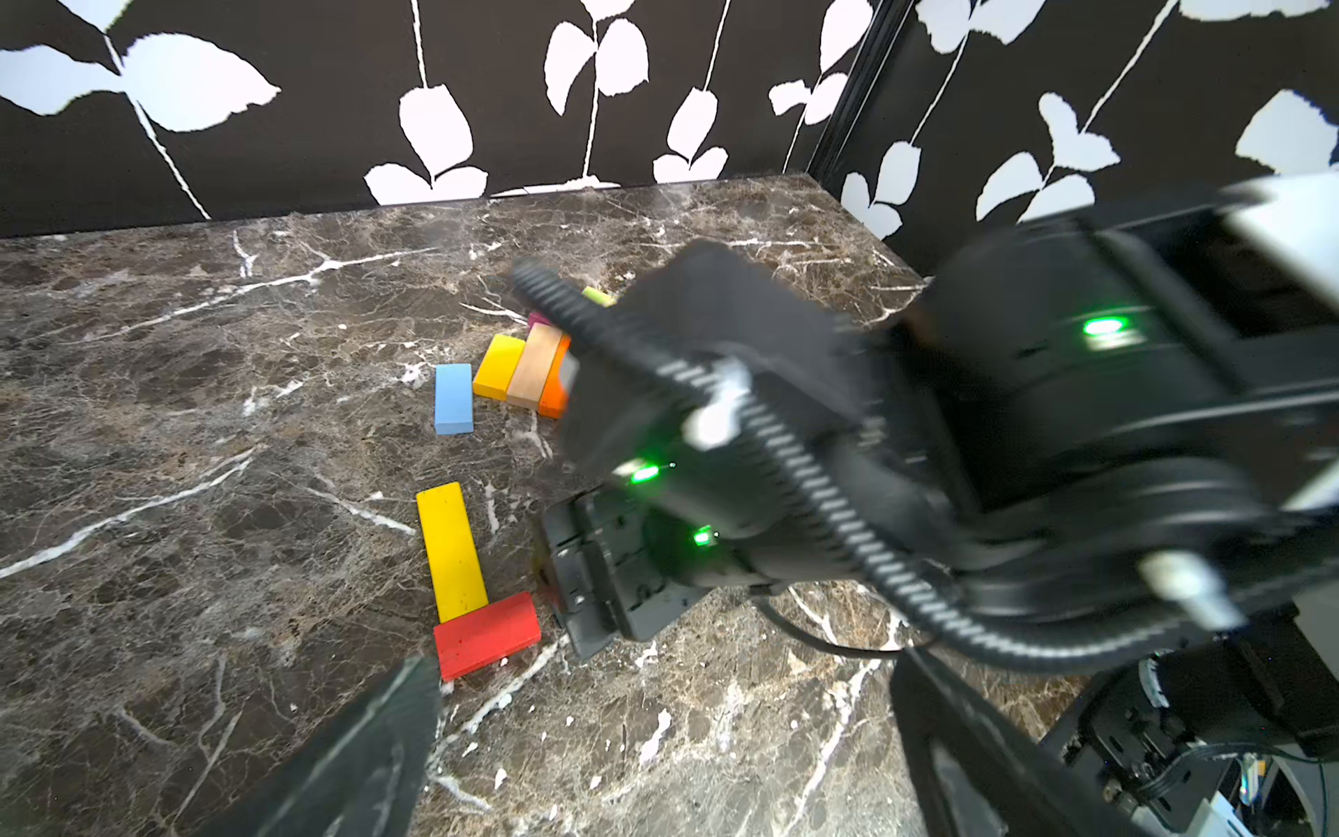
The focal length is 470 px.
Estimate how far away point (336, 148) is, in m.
0.511
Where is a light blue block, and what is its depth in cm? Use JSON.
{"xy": [453, 420], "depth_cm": 38.0}
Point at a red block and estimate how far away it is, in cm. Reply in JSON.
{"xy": [485, 635], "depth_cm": 29.3}
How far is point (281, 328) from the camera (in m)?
0.412
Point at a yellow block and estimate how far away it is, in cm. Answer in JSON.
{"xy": [453, 559], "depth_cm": 31.7}
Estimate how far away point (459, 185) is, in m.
0.603
